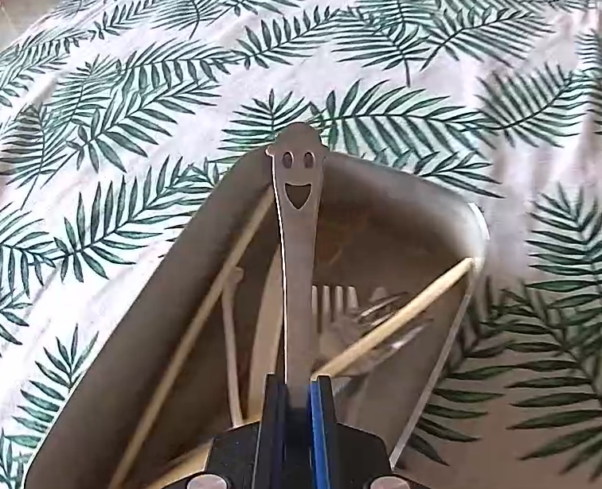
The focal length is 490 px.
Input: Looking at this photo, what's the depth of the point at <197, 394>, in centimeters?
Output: 22.4
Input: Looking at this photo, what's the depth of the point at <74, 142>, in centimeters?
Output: 35.0
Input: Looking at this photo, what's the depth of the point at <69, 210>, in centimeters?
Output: 30.9
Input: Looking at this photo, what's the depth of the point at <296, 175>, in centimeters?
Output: 15.6
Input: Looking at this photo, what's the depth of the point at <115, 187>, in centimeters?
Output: 31.2
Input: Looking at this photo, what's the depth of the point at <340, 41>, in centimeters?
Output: 37.2
